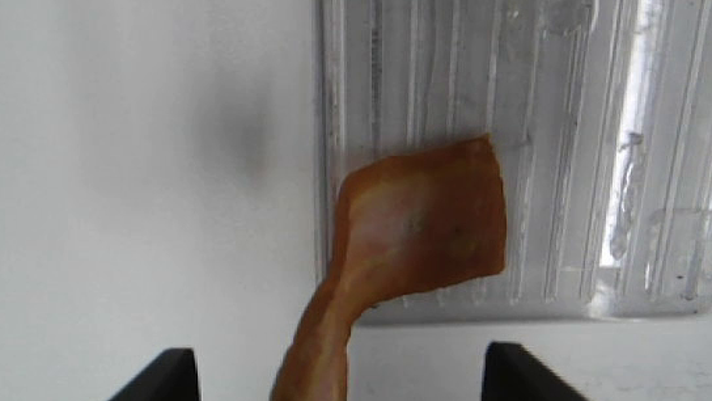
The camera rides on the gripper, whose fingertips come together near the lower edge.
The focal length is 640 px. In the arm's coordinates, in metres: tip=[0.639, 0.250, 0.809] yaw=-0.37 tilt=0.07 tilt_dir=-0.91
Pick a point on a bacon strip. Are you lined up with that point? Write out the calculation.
Bacon strip: pixel (406, 237)
Spot straight below the gripper: (335, 373)
Gap right in the image ≈ 0.025 m
Gap up in the image ≈ -0.001 m
Image right, in the arm's axes = (cos(yaw), sin(yaw)) = (cos(-0.37), sin(-0.37)) = (0.932, -0.362)
Image up, in the arm's axes = (-sin(yaw), cos(yaw)) = (0.362, 0.932)
Move = gap right × image right + gap up × image up = 0.025 × (0.932, -0.362) + (-0.001) × (0.362, 0.932) = (0.023, -0.010) m
Goal = tip + move = (0.639, 0.250) + (0.023, -0.010) = (0.662, 0.240) m
Length of the move = √(0.023² + (-0.010)²) = 0.025 m
Lined up (within 0.02 m)? 0.025 ≥ 0.02, so no
